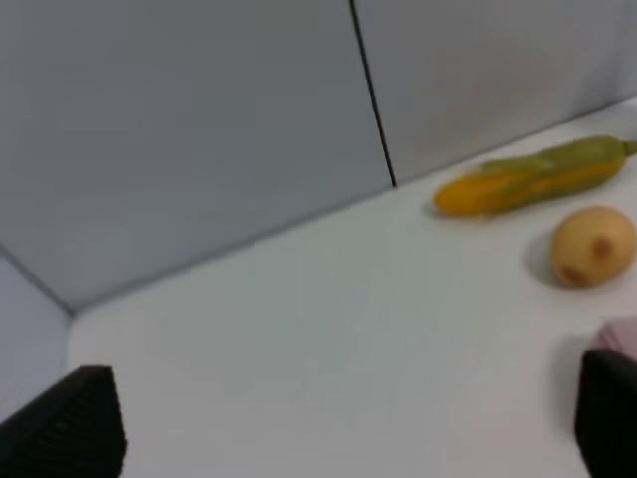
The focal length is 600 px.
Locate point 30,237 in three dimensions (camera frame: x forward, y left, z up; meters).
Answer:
(0.593, 0.286, 0.004)

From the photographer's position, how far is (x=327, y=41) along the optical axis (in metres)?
0.539

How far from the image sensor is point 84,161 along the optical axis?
0.554 m

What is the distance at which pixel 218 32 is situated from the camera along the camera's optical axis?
507 mm

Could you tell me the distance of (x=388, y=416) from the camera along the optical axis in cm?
50.2

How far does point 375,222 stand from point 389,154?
7.4 centimetres

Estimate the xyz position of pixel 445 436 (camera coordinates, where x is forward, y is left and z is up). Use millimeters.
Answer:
(481, -96, -154)

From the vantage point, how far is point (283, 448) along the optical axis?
506 millimetres

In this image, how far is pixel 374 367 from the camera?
1.749ft

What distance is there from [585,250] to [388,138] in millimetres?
227

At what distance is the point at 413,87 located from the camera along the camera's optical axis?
59.5 centimetres

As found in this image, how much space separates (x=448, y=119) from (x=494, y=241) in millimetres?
138

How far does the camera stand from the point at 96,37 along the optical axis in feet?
1.579

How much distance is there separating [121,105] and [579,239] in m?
0.406

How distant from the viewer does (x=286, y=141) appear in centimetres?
60.3

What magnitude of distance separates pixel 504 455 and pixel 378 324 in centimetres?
15.6

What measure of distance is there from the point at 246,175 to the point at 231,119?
69 mm

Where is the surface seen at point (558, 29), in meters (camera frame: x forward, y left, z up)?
(0.587, -0.226, 0.205)
